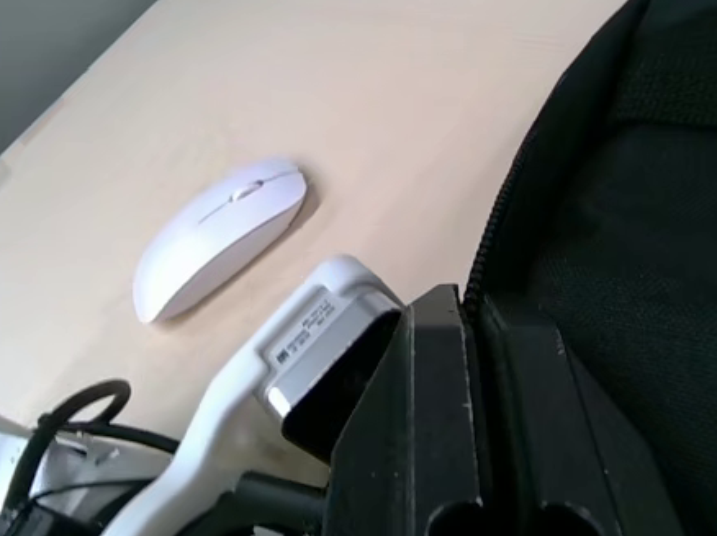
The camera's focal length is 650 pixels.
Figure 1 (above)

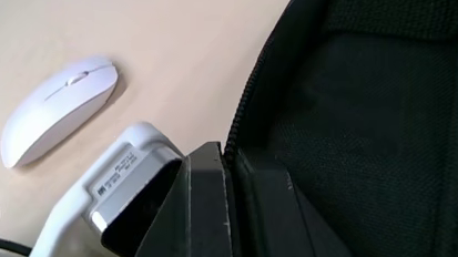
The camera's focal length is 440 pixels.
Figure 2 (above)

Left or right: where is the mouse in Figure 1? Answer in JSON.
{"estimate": "left"}
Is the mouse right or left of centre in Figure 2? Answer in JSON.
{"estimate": "left"}
